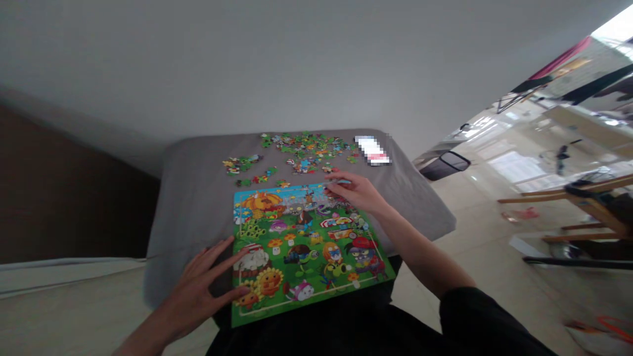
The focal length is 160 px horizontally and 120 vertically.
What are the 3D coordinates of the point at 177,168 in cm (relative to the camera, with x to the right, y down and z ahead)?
(-33.7, -3.2, 37.2)

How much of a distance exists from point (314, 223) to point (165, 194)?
329 millimetres

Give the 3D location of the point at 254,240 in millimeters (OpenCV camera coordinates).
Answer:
(-132, 163, 315)

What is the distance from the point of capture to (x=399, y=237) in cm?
28.7

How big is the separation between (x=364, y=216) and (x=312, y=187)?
162 millimetres

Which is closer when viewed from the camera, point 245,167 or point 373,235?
point 373,235

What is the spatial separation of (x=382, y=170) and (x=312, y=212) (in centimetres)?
27.4

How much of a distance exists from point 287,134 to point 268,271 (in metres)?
0.468

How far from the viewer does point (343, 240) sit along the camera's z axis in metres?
0.343

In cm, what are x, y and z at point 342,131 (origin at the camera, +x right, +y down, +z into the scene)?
(7.4, -22.1, 55.8)

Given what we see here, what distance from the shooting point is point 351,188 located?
12.81 inches

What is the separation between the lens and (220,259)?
0.276 metres

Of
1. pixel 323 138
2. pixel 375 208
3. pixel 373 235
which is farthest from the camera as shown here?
pixel 323 138

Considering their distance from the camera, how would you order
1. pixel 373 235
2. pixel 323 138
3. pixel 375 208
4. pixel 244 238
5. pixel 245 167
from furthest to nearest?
1. pixel 323 138
2. pixel 245 167
3. pixel 373 235
4. pixel 244 238
5. pixel 375 208

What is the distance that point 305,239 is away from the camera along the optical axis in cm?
33.3

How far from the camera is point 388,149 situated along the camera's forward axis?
0.535m

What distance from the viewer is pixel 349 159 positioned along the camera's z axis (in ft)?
1.611

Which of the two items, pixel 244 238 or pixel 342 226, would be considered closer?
pixel 244 238

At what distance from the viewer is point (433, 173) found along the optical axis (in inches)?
50.44

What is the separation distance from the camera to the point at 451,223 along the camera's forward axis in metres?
0.412

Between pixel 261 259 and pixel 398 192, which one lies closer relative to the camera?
pixel 261 259

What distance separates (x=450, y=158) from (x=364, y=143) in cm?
105.8

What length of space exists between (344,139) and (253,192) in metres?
0.365
